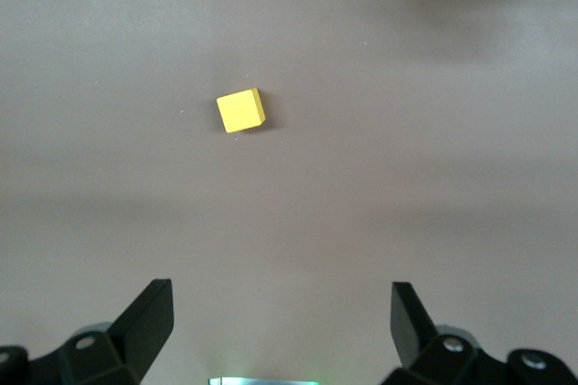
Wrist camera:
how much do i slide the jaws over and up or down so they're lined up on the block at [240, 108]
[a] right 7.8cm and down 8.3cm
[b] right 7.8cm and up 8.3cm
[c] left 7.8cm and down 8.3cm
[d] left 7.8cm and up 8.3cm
d
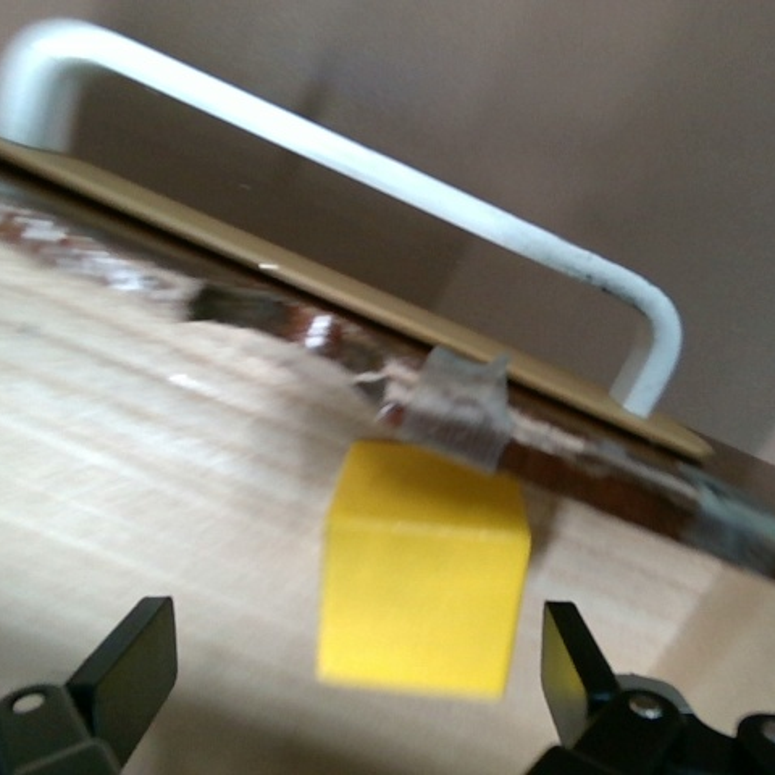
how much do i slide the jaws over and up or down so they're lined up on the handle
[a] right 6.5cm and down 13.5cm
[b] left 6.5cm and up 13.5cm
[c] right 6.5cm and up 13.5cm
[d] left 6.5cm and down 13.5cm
b
